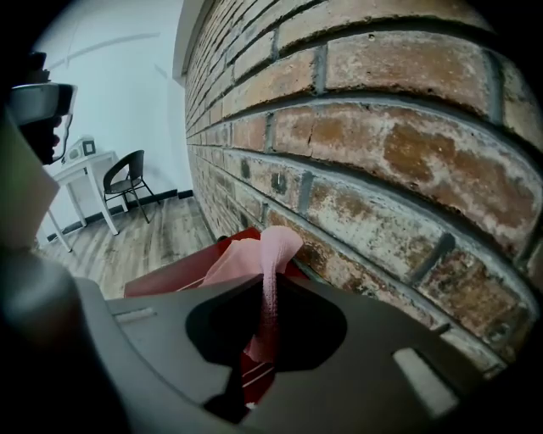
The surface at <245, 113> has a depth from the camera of 16.3 cm.
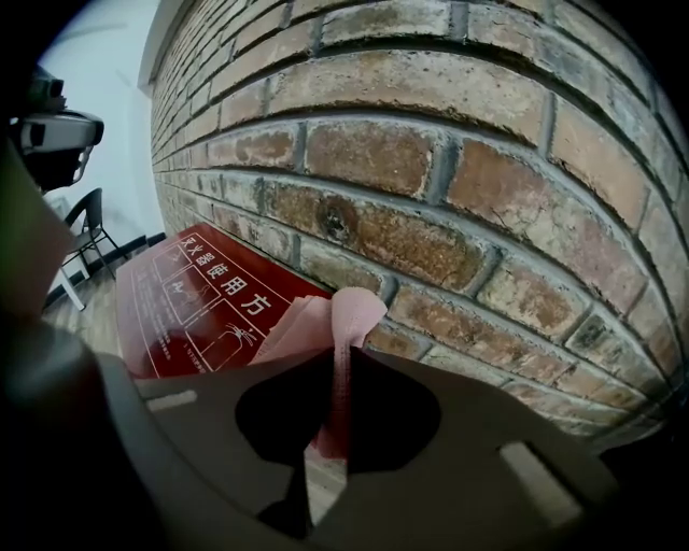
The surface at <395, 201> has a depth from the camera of 11.2 cm.
